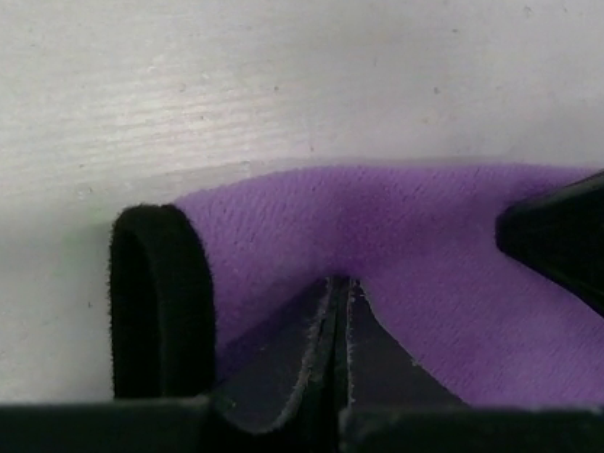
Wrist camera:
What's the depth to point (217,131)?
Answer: 5.7 inches
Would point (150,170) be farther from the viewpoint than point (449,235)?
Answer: No
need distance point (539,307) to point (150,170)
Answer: 4.9 inches
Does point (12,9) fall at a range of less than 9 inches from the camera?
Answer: Yes
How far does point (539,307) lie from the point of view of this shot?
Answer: 6.9 inches
